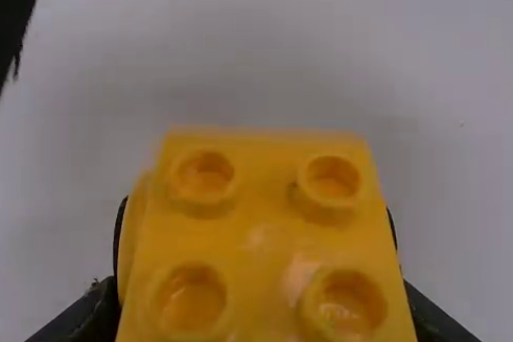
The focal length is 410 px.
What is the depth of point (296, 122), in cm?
14.8
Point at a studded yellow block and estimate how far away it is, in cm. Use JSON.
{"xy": [260, 275], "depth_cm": 6.8}
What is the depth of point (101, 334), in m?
0.078
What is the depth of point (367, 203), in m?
0.078
